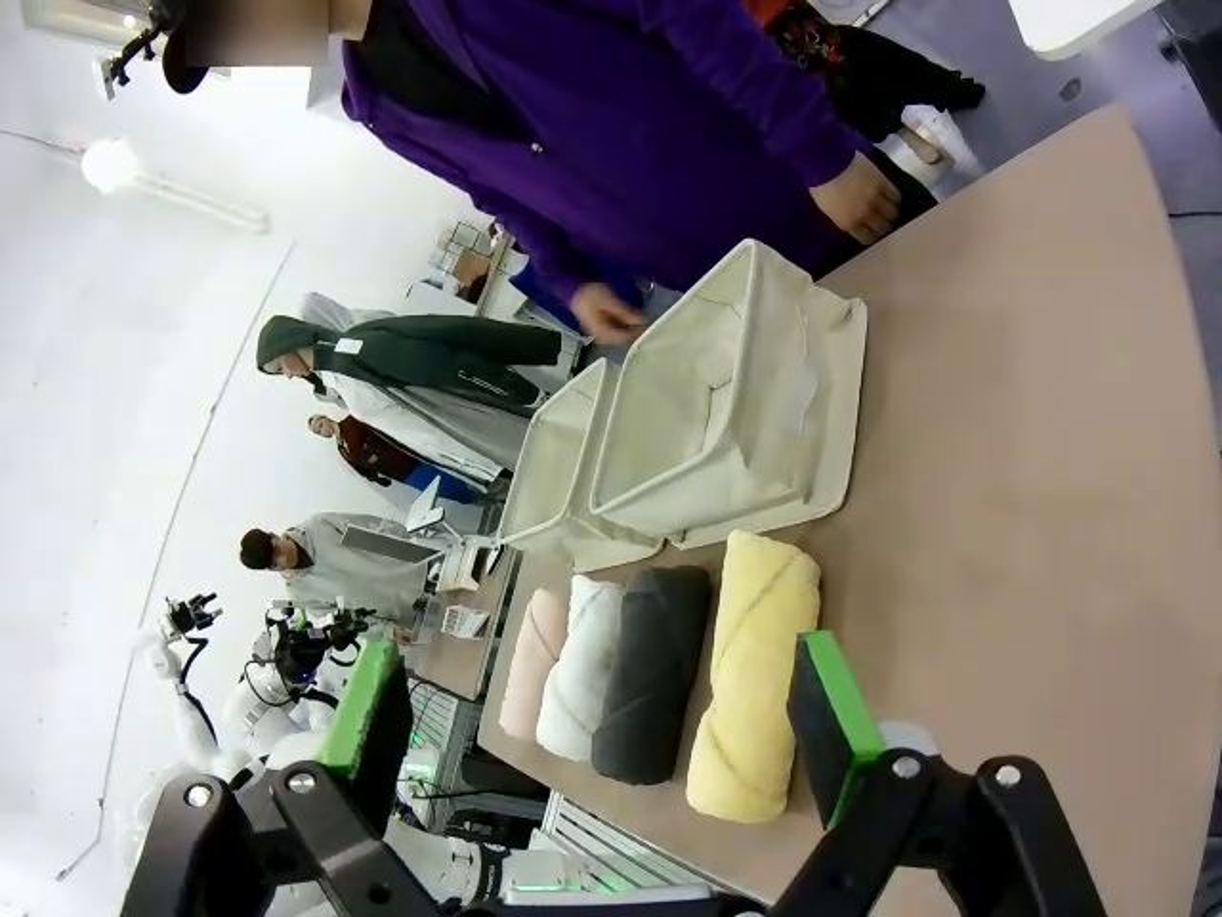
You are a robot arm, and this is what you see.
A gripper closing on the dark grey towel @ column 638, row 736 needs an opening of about 80 mm.
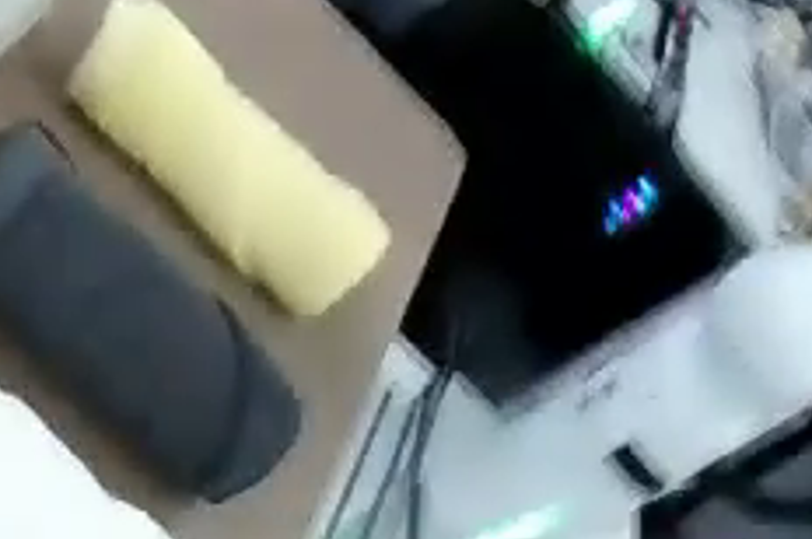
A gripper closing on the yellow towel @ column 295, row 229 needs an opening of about 72 mm.
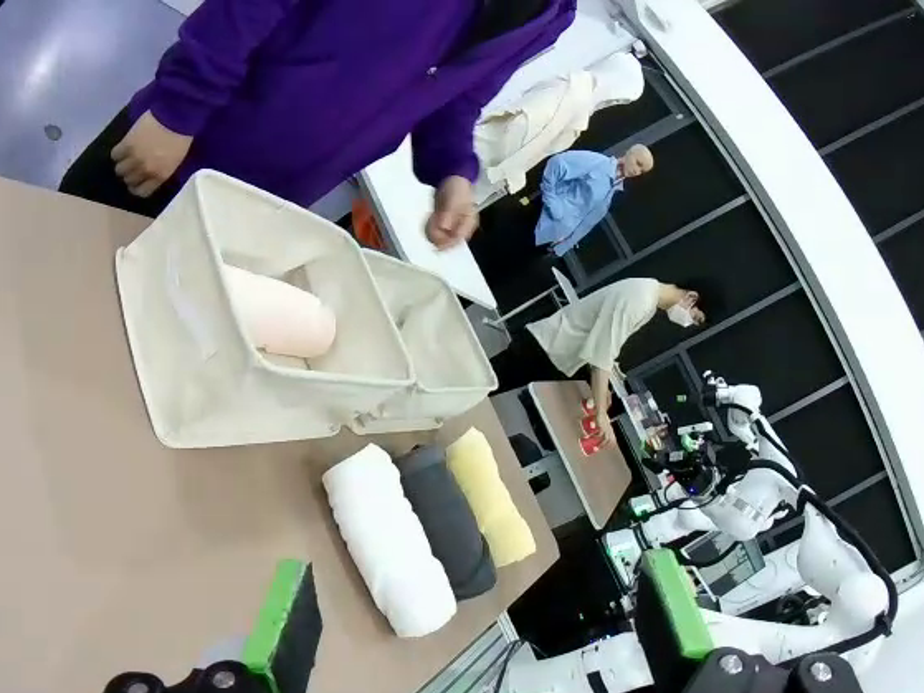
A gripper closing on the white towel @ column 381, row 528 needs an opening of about 82 mm.
